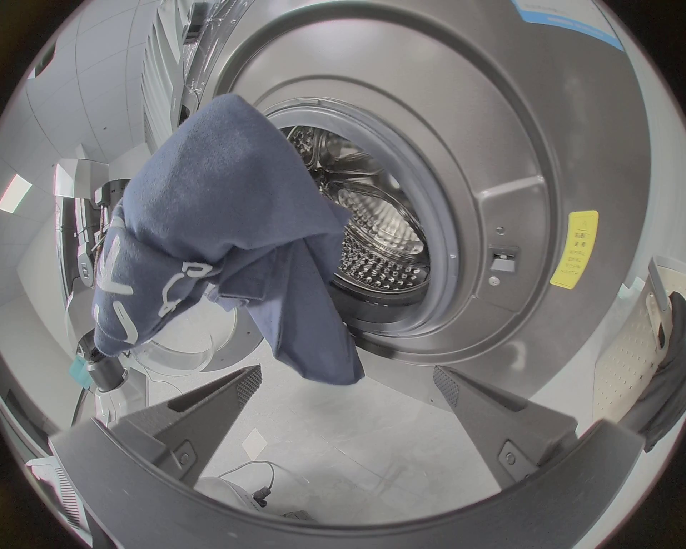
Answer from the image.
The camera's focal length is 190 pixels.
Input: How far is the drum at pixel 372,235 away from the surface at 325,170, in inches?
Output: 9.4in
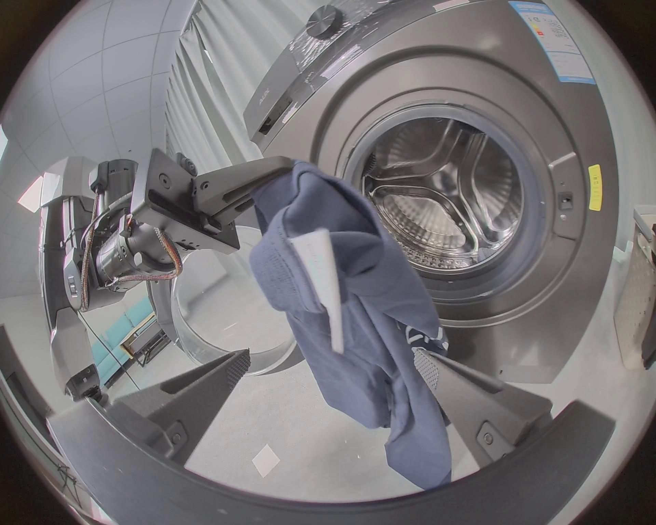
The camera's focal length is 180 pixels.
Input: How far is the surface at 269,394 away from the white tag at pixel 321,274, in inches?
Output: 32.5in
